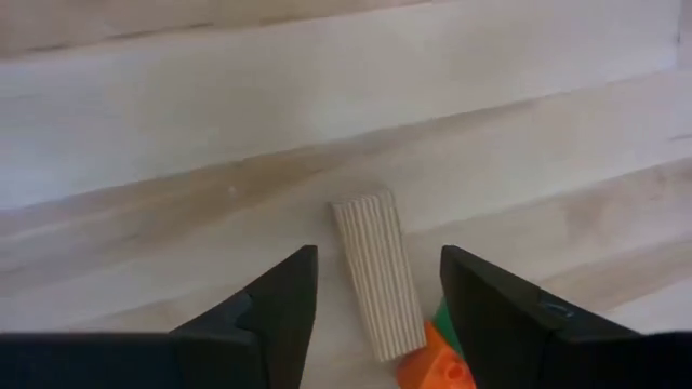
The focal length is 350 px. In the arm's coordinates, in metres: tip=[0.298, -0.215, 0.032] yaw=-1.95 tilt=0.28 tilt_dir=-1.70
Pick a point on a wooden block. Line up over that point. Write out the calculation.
Wooden block: at (376, 272)
Where the gripper would land: (356, 227)
Error right in the image ≈ 0.008 m
Error up in the image ≈ -0.020 m
Image right, in the arm's axes = (cos(yaw), sin(yaw)) = (cos(-1.95), sin(-1.95)) = (-0.370, -0.929)
Image up, in the arm's axes = (-sin(yaw), cos(yaw)) = (0.929, -0.370)
Move = error right * image right + error up * image up = 0.008 * (-0.370, -0.929) + (-0.020) * (0.929, -0.370) = (-0.022, 0.000) m
Target = tip + move = (0.298, -0.215) + (-0.022, 0.000) = (0.276, -0.215) m
Length of the move = sqrt((-0.022)^2 + 0.000^2) = 0.022 m
Lined up already (within 0.02 m)? 0.022 >= 0.02, so no
